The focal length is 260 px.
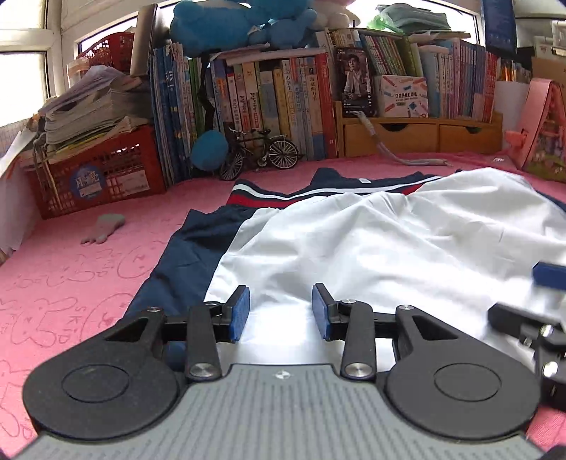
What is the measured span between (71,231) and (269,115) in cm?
44.7

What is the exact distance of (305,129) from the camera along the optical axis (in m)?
0.52

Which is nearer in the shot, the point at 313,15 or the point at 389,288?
the point at 389,288

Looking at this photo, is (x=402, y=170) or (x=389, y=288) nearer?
(x=389, y=288)

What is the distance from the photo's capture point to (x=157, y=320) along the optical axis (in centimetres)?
8.2

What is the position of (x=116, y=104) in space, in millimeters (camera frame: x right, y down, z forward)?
(-289, -218, 355)

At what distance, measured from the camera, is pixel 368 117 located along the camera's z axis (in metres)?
0.50

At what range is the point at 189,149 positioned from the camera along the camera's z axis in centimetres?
46.4

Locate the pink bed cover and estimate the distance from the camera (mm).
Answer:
(71, 283), 230 mm

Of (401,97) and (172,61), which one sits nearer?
(172,61)

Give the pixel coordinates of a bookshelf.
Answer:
(283, 99)

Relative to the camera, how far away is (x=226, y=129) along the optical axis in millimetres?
487

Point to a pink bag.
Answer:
(541, 131)

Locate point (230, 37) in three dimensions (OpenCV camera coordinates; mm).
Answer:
(-100, -372, 407)

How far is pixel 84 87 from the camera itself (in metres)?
0.33

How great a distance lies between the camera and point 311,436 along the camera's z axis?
0.04 metres

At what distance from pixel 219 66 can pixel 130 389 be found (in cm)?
52.7

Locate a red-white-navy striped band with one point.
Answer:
(283,198)

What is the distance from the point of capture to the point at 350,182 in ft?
0.97

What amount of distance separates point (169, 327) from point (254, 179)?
1.314ft

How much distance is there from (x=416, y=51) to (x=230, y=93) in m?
0.44

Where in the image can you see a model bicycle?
(266, 153)
